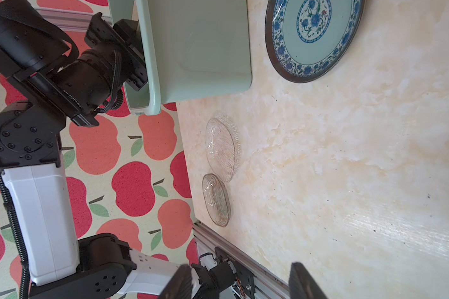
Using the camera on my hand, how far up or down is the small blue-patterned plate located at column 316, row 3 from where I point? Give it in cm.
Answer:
12.5cm up
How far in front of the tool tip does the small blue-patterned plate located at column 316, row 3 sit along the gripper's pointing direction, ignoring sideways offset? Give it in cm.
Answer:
about 26.4cm
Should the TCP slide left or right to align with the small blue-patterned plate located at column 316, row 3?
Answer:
right
